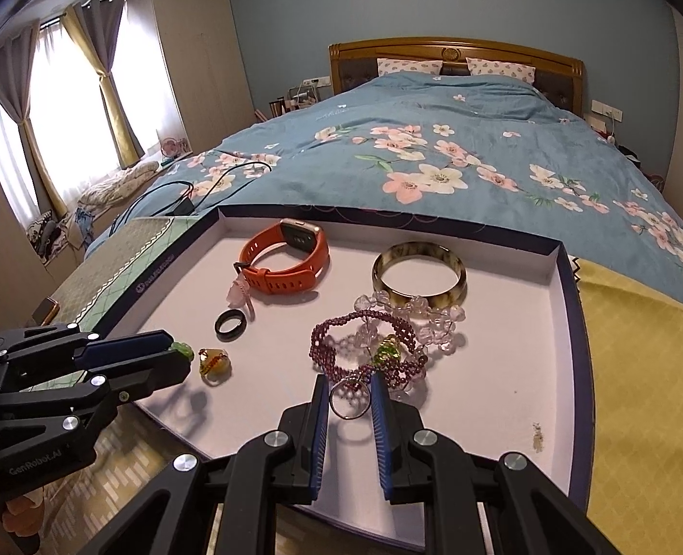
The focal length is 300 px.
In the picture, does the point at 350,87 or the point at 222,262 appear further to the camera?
the point at 350,87

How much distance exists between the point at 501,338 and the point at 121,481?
0.240 metres

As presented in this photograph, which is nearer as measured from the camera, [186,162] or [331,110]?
[186,162]

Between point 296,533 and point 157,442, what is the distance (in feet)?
0.316

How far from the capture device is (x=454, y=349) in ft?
0.487

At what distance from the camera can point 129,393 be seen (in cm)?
9.8

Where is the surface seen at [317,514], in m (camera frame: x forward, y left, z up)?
(0.077, 0.009, -0.080)

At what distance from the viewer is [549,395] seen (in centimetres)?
11.6

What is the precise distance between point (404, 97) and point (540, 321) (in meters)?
1.301

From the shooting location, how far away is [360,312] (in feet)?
0.513

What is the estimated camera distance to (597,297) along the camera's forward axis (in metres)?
0.151

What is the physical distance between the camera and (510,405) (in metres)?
0.118

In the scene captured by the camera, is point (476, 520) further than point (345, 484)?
No

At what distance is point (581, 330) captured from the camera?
112 millimetres

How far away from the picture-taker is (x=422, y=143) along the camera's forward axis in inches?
24.01

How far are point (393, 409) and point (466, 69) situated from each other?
208.2 cm

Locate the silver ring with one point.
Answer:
[349, 404]

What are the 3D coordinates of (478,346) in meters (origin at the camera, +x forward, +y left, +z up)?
(0.147, -0.075, -0.037)
